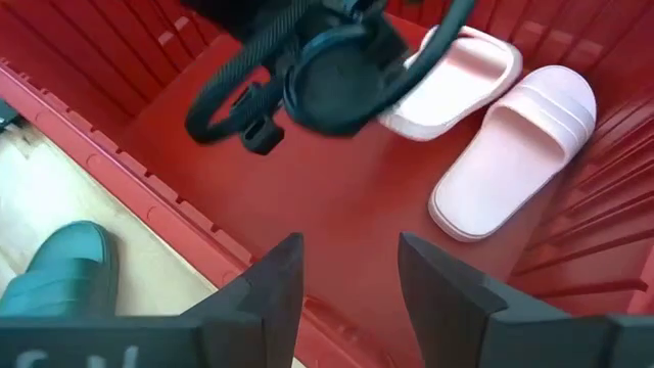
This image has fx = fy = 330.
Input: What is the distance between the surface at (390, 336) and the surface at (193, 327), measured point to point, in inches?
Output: 13.3 inches.
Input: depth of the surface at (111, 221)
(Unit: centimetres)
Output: 42.0 centimetres.
